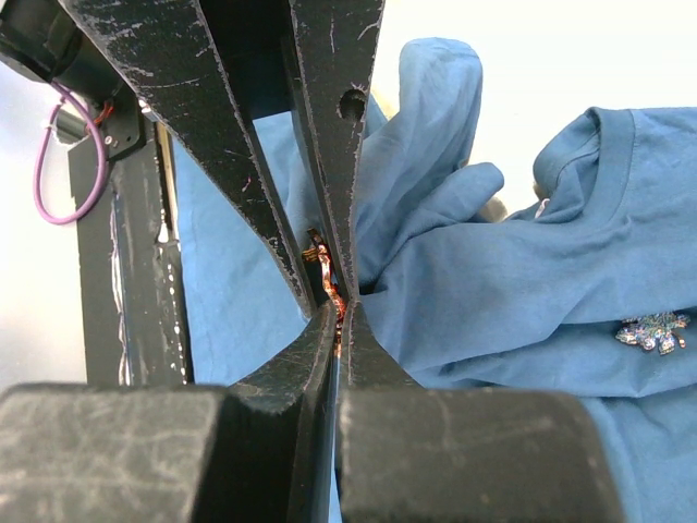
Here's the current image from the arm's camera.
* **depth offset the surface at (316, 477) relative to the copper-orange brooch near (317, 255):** -0.08 m.
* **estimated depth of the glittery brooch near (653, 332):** 0.24 m.
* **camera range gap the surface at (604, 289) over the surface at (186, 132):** 0.12 m.
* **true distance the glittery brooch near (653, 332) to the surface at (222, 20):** 0.27 m.
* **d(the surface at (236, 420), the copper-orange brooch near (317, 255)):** 0.11 m.
